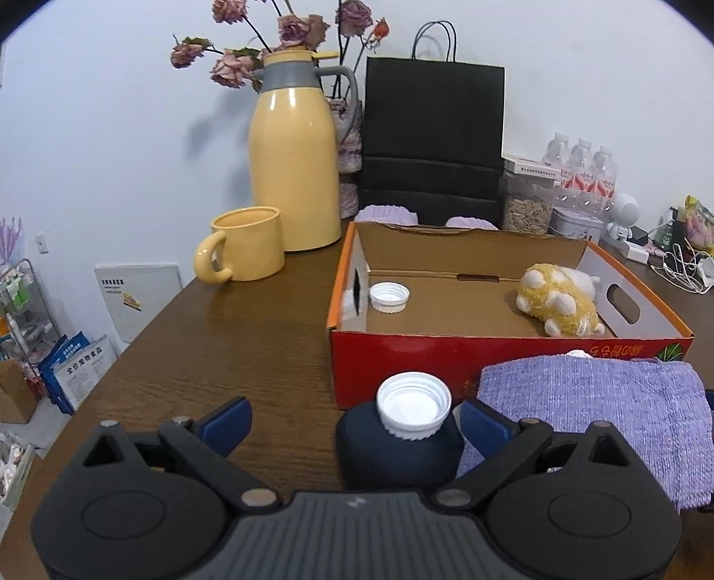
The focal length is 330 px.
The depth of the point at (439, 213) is 23.1 inches.
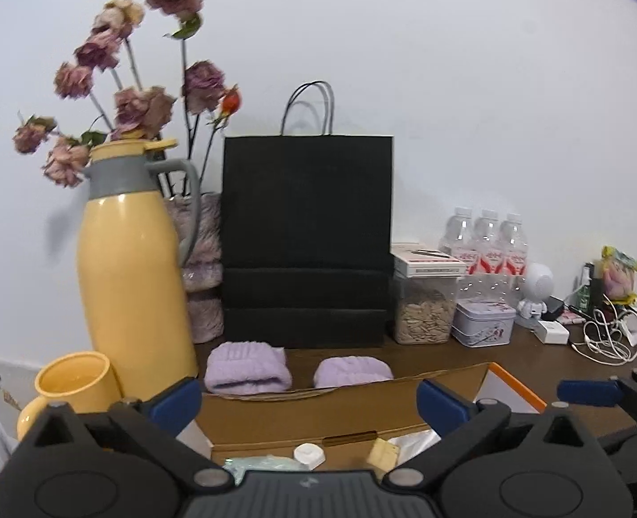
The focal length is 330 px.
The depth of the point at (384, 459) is 8.0 inches.
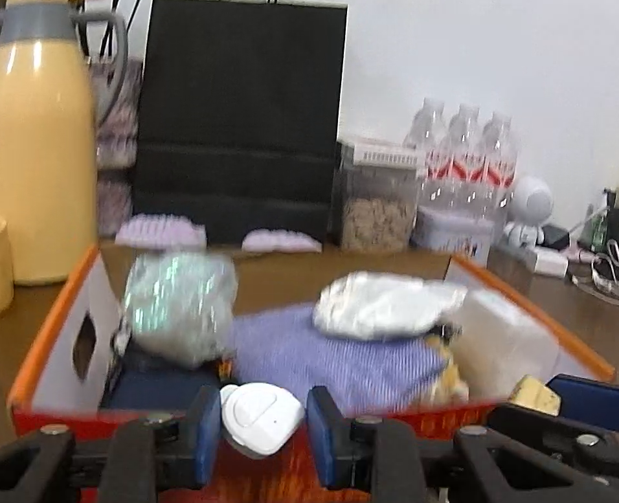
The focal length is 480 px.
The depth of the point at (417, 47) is 27.4 inches.
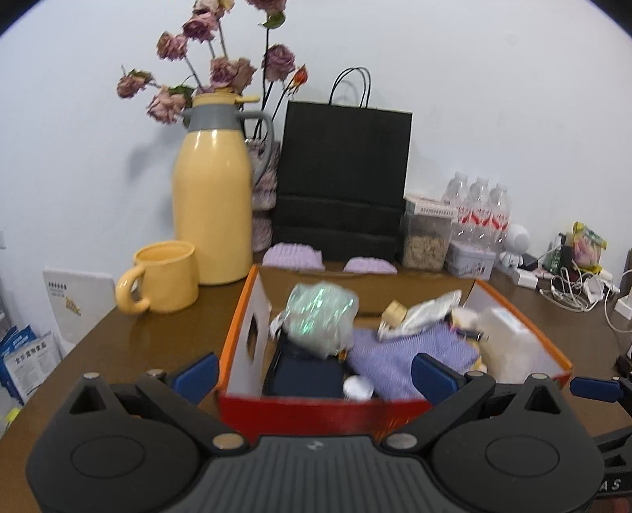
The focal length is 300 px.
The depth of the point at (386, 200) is 22.7 inches.
